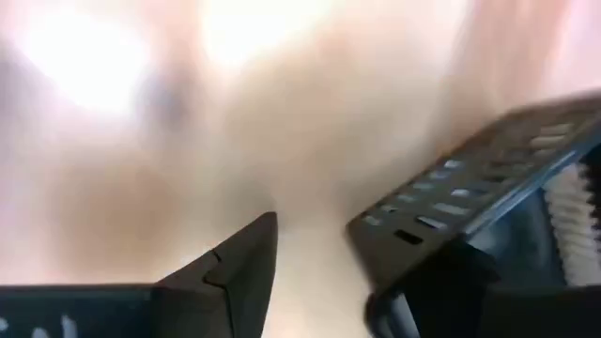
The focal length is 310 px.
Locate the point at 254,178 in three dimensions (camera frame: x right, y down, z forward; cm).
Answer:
(-1.7, 0.2, 10.8)

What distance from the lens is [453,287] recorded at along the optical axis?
66 millimetres

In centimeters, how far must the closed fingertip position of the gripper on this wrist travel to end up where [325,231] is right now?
1.2

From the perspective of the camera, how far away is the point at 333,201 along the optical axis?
0.388 ft

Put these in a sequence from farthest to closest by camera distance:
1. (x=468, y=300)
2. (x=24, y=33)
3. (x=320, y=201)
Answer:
(x=320, y=201) > (x=24, y=33) > (x=468, y=300)

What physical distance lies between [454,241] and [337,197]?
0.167 ft

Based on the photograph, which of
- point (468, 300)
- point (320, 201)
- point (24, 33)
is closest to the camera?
point (468, 300)

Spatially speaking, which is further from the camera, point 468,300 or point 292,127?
point 292,127

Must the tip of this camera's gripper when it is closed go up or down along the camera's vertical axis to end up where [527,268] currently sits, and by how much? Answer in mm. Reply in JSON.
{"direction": "down", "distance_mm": 25}

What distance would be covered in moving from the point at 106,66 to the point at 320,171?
0.076 meters

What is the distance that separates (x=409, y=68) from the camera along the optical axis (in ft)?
0.376

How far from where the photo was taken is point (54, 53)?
84mm

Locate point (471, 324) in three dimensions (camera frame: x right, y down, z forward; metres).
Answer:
(0.034, 0.030, 0.060)

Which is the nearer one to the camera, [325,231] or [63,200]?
[63,200]

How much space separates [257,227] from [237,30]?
62mm

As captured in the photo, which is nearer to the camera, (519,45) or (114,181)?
(114,181)

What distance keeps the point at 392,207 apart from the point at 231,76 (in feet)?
0.237

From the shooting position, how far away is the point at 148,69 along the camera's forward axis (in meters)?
0.091

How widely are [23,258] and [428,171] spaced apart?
5.61 inches

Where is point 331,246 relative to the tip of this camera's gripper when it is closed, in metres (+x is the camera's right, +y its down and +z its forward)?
(0.001, 0.011, 0.013)

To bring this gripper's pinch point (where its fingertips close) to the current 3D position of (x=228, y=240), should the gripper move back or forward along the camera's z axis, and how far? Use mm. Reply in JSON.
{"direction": "back", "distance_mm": 29}

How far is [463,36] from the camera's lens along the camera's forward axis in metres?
0.118

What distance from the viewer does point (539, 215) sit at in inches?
5.35

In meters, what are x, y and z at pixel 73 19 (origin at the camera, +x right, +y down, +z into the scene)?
(-0.064, -0.043, 0.084)

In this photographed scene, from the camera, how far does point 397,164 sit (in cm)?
12.3

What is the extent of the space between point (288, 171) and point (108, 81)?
62 mm

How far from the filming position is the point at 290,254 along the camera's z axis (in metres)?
0.118
